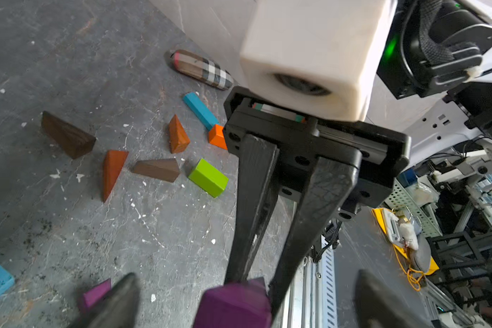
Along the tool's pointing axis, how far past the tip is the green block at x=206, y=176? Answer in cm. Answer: 27.5 centimeters
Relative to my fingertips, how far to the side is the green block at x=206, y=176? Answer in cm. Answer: 6.7 centimeters to the left
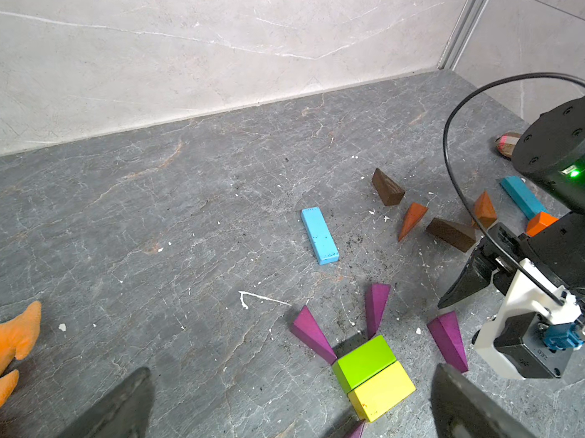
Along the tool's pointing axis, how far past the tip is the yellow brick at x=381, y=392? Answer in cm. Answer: 11.7 centimeters
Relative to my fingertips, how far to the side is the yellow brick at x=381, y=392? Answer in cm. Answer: 8.9 centimeters to the right
